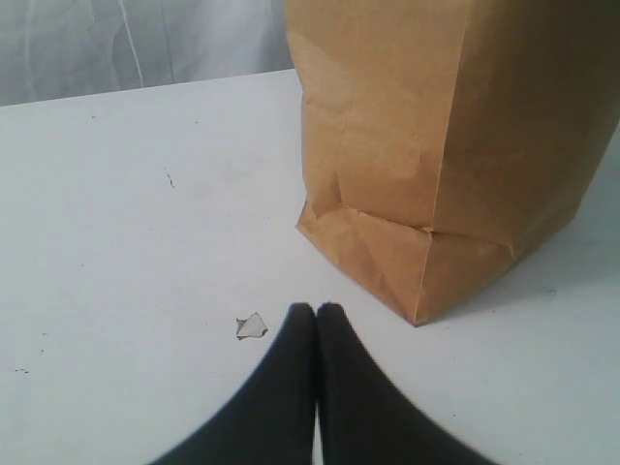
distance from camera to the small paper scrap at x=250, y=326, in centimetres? approximately 31.4cm
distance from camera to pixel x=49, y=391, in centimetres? approximately 27.0cm
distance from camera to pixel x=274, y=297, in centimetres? approximately 33.7cm
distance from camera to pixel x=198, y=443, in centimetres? approximately 6.3cm
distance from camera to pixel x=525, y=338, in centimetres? approximately 31.6cm
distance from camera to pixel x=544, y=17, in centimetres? approximately 21.2cm
